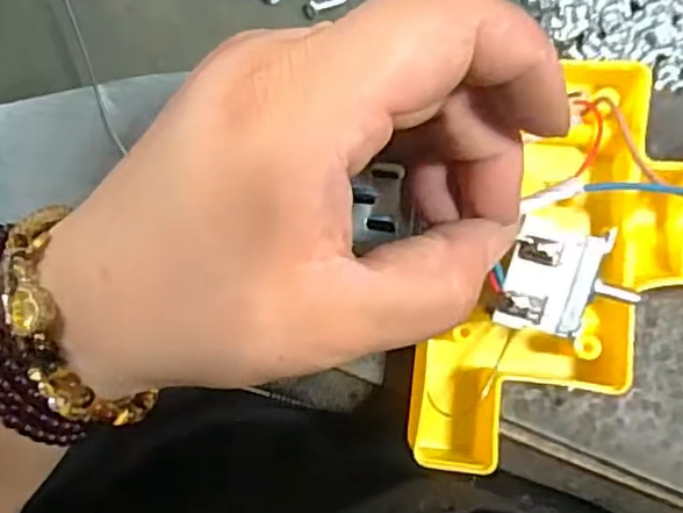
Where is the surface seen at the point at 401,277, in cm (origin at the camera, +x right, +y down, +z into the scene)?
(1.2, 0.4, 15.7)

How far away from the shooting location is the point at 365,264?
154 mm

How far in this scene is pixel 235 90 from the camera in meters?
0.136

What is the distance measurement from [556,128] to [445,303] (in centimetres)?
4.5

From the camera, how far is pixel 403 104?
5.34 inches

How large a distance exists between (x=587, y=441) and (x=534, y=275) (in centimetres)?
7.5

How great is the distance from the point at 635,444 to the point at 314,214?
15.5cm

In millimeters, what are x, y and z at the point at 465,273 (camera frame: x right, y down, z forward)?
(27, 3, 164)

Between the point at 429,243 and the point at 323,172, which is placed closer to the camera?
the point at 323,172

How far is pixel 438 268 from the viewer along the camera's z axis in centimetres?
16.1

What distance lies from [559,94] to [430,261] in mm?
44

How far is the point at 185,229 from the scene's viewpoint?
14.1 cm

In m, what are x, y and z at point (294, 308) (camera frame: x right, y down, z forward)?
(-0.011, 0.011, 0.148)

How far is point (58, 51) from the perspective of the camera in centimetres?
23.7

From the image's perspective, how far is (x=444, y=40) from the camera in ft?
0.436

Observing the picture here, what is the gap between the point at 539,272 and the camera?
19.2cm

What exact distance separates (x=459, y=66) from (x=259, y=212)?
1.87 inches

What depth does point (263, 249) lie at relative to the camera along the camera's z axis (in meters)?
0.141
